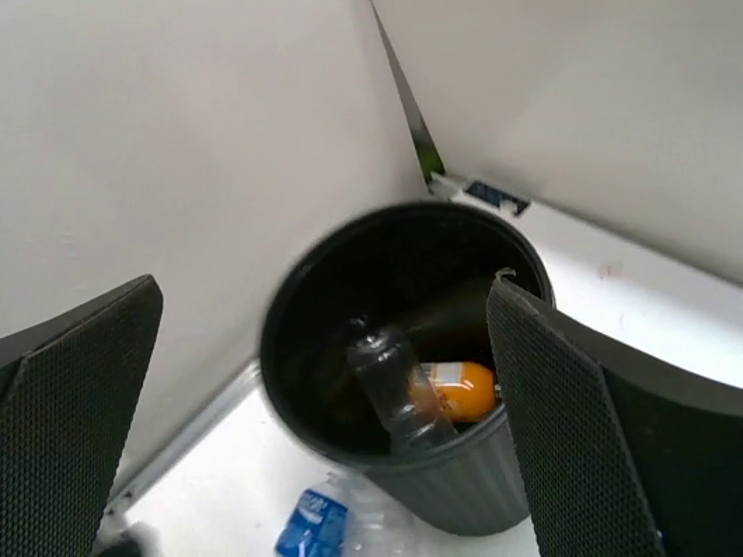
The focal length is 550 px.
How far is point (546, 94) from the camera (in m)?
0.630
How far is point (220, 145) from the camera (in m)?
0.678
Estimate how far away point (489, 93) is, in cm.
70.1
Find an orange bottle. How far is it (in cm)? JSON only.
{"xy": [464, 385], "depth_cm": 53.6}
